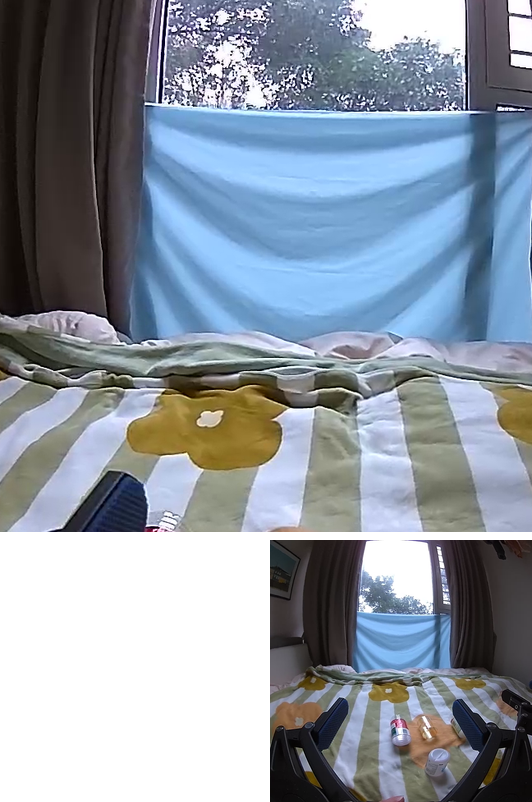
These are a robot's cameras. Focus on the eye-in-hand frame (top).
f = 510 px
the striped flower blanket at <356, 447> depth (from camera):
26 inches.
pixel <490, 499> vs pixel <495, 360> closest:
Pixel <490, 499>.
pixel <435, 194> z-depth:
49 inches.
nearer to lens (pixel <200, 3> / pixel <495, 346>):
Pixel <495, 346>.
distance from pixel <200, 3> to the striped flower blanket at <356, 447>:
49 inches.
